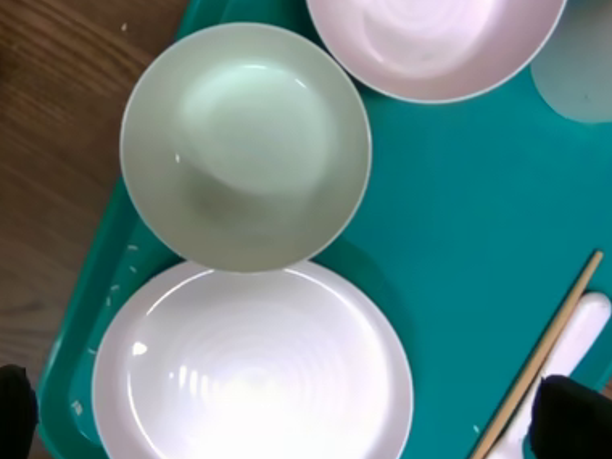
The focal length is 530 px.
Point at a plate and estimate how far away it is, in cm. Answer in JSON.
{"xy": [253, 377], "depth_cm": 31.8}
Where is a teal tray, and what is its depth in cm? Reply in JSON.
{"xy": [511, 187], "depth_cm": 29.5}
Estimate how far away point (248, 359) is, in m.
0.316
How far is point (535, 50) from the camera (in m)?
0.232
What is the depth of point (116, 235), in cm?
29.5
